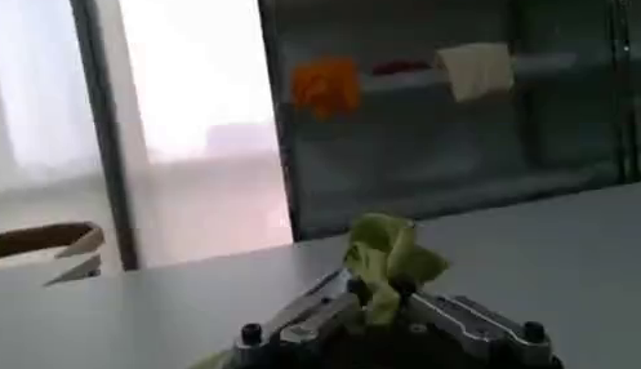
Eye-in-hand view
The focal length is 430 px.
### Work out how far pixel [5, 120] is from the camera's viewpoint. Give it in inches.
68.2

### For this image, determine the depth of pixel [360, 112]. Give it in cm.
154.5

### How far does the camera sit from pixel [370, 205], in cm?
122.9

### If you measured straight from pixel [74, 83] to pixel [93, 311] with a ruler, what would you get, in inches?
60.1

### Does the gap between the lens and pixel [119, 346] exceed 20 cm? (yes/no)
Yes

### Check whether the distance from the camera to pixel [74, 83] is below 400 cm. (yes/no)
Yes

